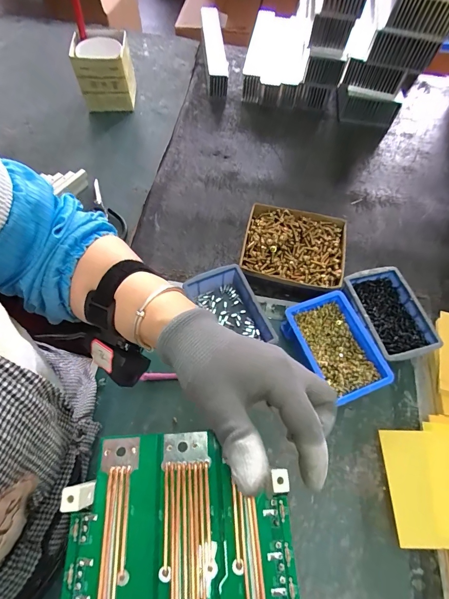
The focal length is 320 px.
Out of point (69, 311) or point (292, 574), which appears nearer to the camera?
point (292, 574)

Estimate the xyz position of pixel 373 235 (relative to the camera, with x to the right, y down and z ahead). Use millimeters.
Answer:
(283, -121, 602)

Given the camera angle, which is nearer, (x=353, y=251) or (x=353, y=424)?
(x=353, y=424)

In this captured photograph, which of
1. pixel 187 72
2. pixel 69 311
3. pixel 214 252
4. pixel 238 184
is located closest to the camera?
pixel 69 311

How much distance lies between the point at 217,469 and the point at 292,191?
1.869 feet

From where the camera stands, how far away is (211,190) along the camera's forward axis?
634 millimetres

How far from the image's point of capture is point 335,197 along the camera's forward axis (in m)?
0.654

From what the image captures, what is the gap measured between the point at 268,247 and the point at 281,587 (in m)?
0.433

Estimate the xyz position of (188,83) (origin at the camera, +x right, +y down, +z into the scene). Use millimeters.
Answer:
(-87, -527, 771)

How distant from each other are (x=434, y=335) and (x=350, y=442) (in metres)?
0.196

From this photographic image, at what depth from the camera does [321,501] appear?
0.406 meters

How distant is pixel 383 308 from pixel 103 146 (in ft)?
2.132

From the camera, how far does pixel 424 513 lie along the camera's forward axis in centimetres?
37.7

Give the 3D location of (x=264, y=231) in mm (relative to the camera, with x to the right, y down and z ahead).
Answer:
(68, -116, 539)

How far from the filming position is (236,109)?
743 millimetres

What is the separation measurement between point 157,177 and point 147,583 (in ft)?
2.032

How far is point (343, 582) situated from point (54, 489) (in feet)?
1.125

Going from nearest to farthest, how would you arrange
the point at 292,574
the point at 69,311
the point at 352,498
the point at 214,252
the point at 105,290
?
the point at 292,574 < the point at 105,290 < the point at 69,311 < the point at 352,498 < the point at 214,252

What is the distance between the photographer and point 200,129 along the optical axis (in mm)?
712

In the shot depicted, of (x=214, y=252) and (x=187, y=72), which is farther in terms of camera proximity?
(x=187, y=72)

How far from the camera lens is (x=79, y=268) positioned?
28.2cm

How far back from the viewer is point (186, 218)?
1.963 ft

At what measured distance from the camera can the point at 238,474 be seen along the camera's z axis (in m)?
0.187
